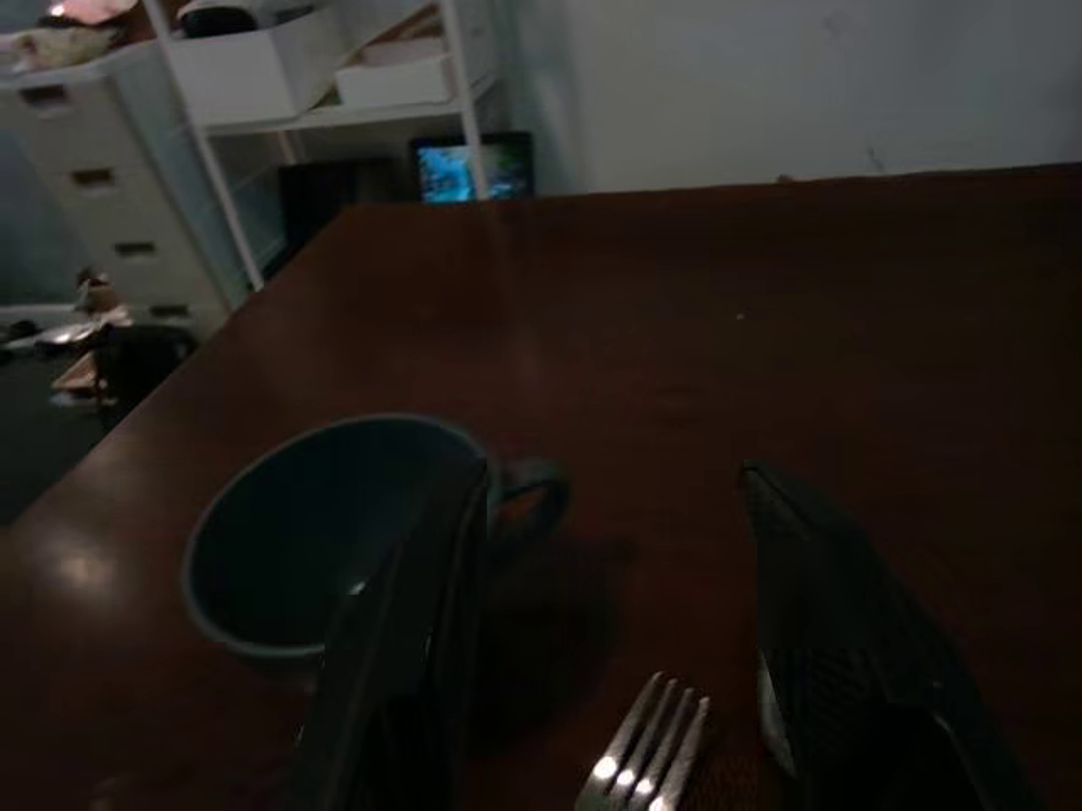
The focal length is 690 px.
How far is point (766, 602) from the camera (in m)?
0.100
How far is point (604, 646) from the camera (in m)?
0.238
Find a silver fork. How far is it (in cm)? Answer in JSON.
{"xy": [636, 776], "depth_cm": 20.2}
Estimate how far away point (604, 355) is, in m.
0.389
